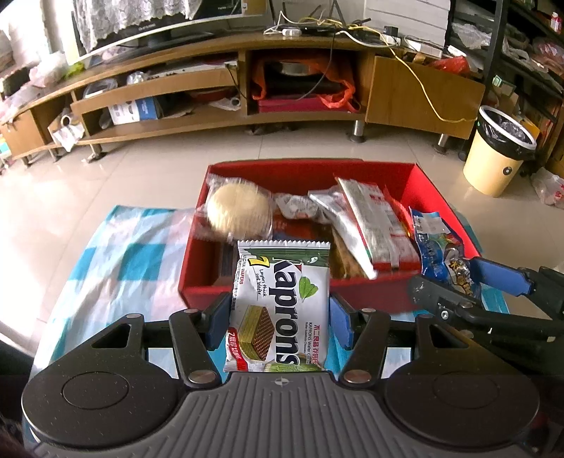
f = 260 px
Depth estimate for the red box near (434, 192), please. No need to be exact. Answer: From the viewpoint of this photo, the red box near (434, 192) is 28 centimeters away.
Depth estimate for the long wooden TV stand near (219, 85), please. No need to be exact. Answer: From the viewpoint of this photo, the long wooden TV stand near (219, 85) is 67 centimeters away.
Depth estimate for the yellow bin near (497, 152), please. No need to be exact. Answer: From the viewpoint of this photo, the yellow bin near (497, 152) is 62 centimeters away.
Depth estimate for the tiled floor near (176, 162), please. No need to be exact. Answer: From the viewpoint of this photo, the tiled floor near (176, 162) is 86 centimeters away.
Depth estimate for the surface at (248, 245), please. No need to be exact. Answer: From the viewpoint of this photo, the surface at (248, 245) is 16 centimeters away.
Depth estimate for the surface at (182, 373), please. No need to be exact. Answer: From the viewpoint of this photo, the surface at (182, 373) is 6 centimeters away.
